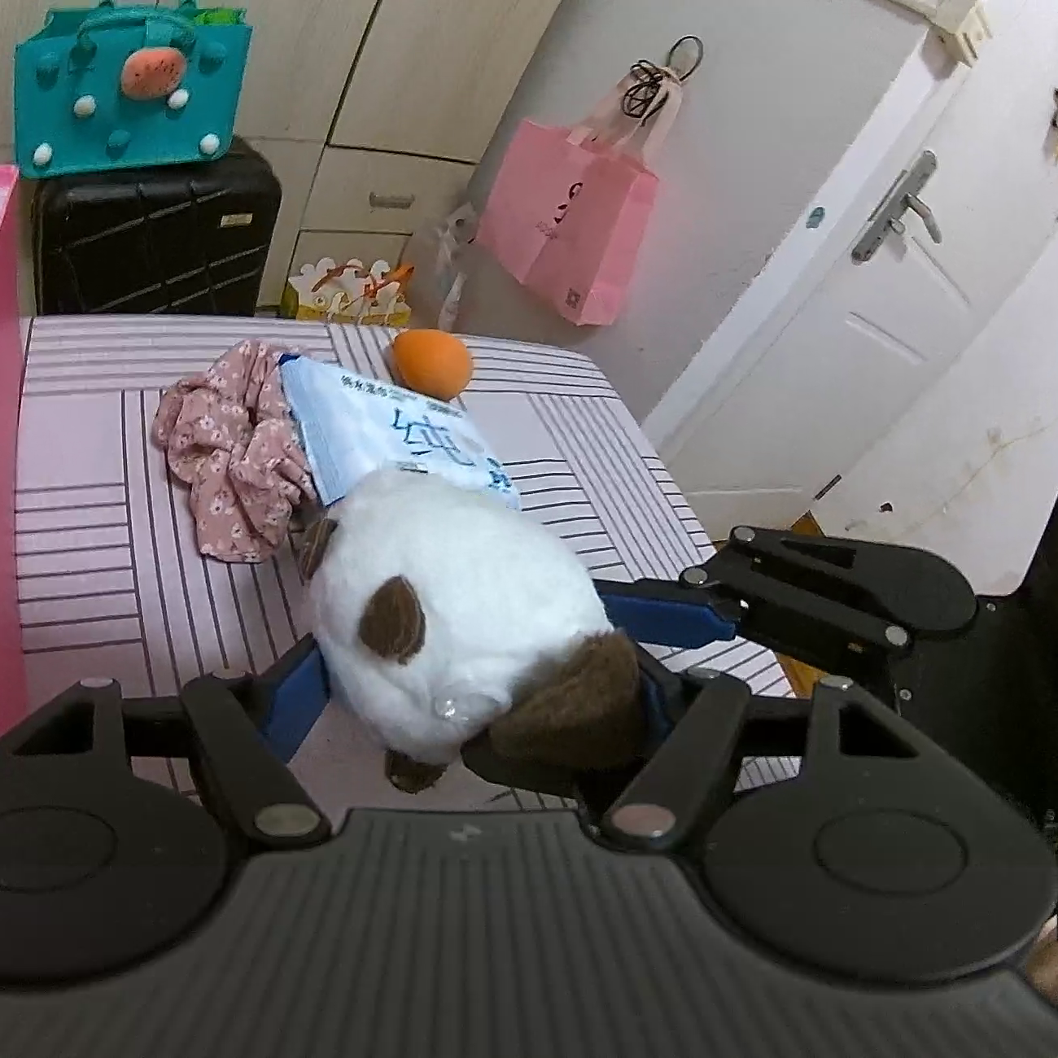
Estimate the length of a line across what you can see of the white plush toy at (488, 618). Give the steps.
Physical size ~ 6.5 cm
Opposite edges: (317, 640), (601, 604)
Size in the image = sqrt((601 - 317)**2 + (640 - 604)**2) = 286 px
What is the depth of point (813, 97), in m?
0.562
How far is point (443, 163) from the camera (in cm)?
108.6
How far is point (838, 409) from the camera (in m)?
1.126
